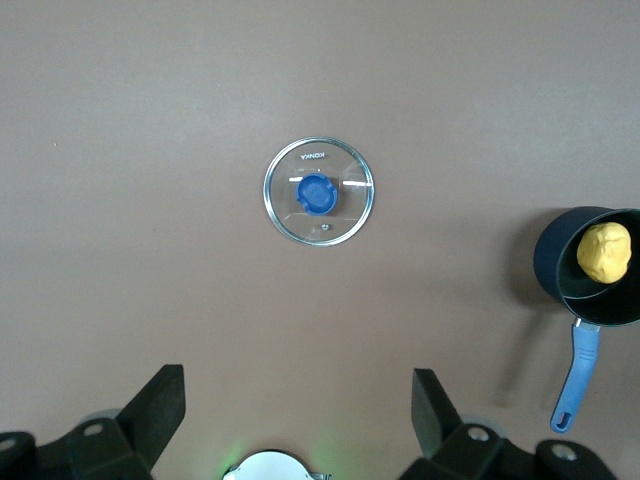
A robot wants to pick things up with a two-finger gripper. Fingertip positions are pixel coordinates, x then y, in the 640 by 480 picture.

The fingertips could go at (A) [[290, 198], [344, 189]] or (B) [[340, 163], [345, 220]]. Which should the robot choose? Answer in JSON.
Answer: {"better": "A", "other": "slips"}

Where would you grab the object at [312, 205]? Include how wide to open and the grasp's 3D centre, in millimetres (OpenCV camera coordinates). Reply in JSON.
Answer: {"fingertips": [[296, 176], [337, 210]], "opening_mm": 81, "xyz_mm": [-9, -77, 589]}

